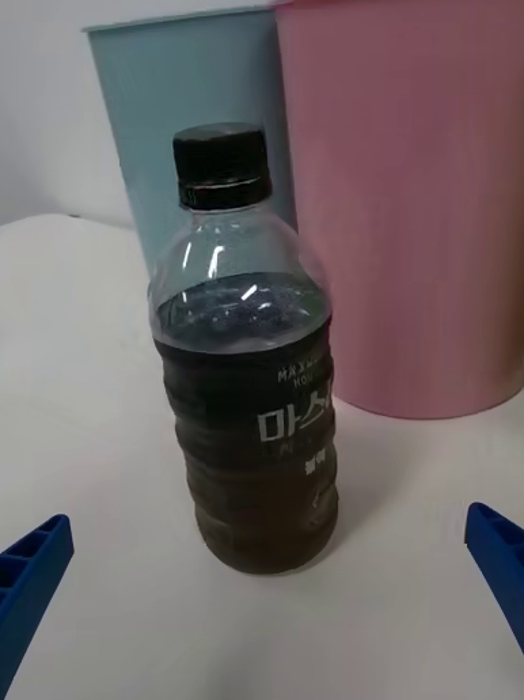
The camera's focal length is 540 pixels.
Q1. Depth ordering question: the pink bin at column 443, row 193 in front of the light blue bin at column 175, row 110 relative to the camera? (yes/no)
A1. yes

Q2. Compared with the PET bottle at column 251, row 371, is pixel column 380, row 492 closer to the camera? (yes/no)
A2. no

Q3. Estimate the distance between the camera and pixel column 40, row 670. I need it in m.
A3. 0.210 m

